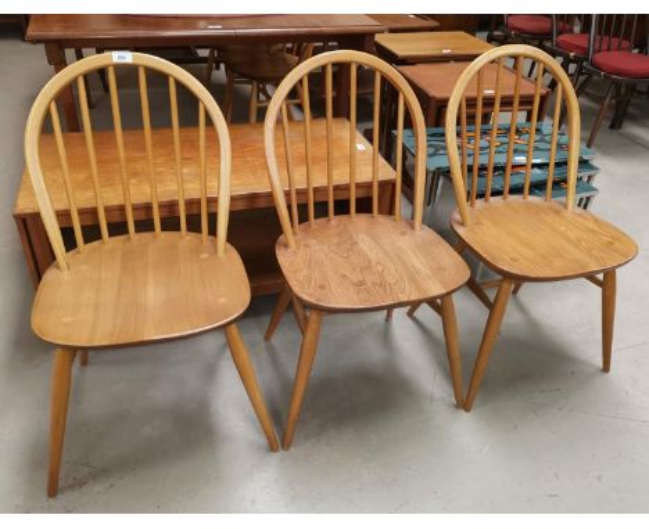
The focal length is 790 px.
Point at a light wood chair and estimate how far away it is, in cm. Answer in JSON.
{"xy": [133, 259], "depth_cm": 161.2}
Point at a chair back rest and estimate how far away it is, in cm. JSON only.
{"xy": [78, 79], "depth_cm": 153.9}
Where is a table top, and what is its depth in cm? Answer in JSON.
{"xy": [189, 143], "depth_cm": 205.2}
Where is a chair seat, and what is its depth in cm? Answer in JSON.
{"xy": [140, 292], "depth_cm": 152.3}
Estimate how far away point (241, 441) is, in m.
1.694
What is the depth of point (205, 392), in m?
1.808
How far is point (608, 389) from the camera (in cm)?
185.4
